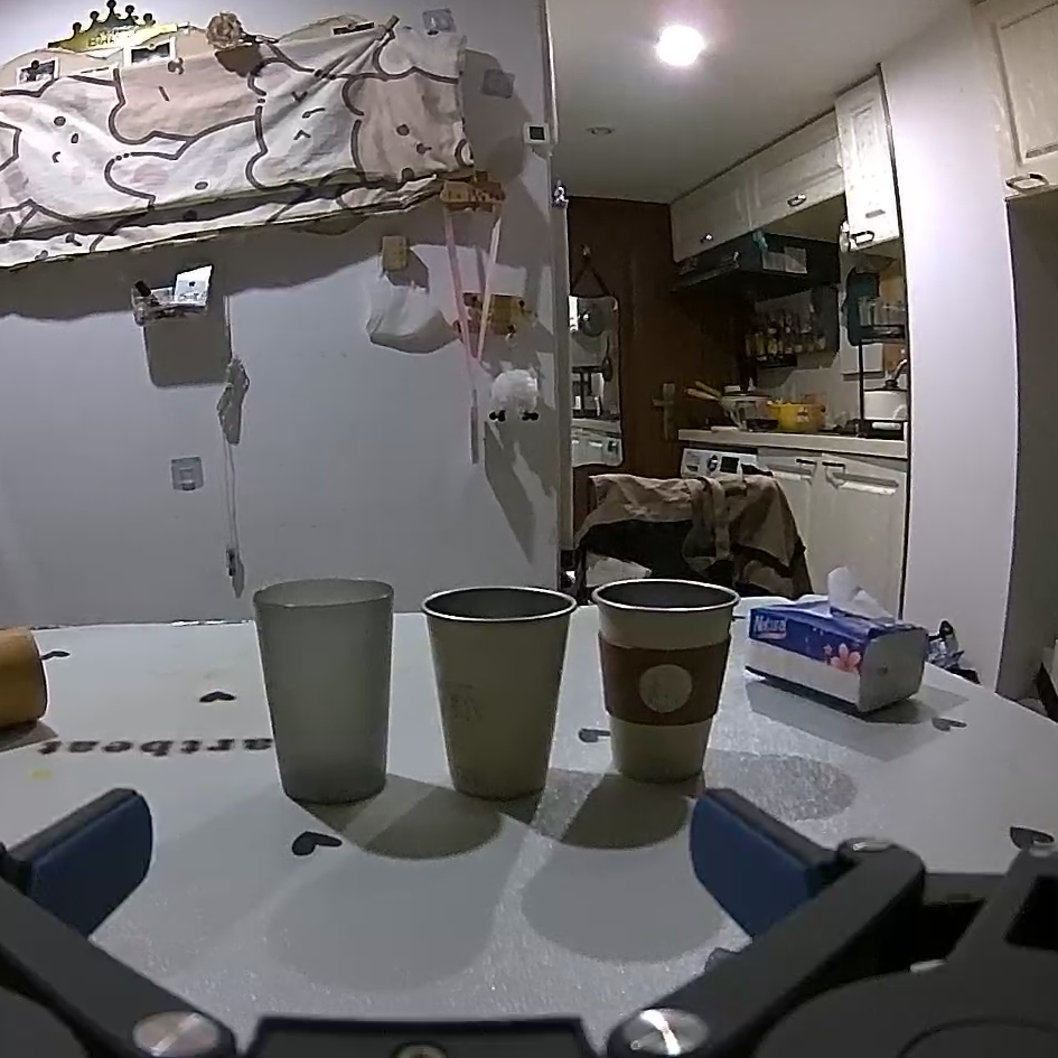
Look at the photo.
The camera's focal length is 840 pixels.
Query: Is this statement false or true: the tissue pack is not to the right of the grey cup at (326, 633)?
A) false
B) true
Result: A
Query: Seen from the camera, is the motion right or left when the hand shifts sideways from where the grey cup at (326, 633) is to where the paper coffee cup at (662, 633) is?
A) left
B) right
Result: B
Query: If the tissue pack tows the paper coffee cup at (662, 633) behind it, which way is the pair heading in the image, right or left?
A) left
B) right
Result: B
